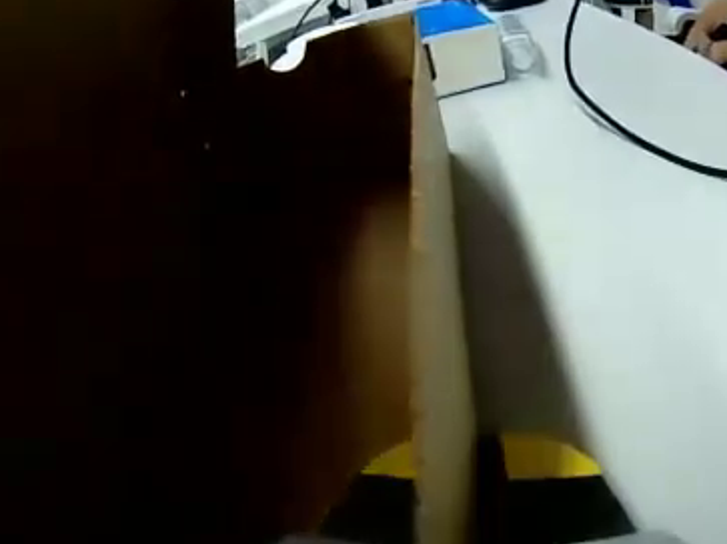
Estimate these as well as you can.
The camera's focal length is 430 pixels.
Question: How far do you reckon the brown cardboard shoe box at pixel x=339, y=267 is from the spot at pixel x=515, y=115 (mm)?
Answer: 161

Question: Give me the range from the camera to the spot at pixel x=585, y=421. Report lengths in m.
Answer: 0.114

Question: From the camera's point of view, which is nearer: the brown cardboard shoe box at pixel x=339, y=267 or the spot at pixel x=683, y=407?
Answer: spot at pixel x=683, y=407

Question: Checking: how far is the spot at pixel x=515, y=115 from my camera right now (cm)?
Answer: 25.7

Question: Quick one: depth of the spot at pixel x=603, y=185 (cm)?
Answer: 18.2

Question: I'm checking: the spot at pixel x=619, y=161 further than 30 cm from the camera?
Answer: No

